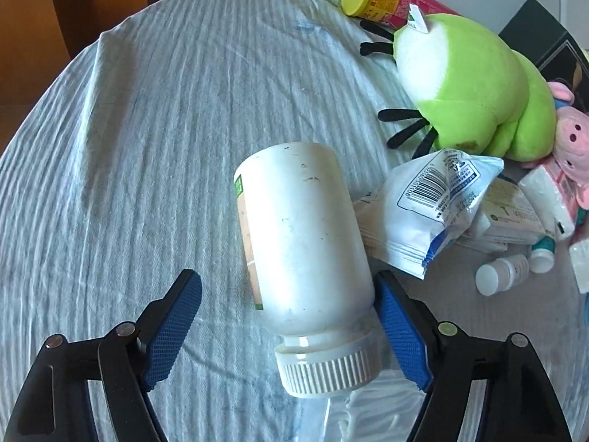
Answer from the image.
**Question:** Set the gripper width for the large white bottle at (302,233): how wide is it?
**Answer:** 4.8 centimetres

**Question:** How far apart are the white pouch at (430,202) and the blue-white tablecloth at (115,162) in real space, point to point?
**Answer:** 17.3 centimetres

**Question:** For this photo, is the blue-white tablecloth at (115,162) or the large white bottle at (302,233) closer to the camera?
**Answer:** The large white bottle

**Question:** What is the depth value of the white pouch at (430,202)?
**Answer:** 11.5 centimetres

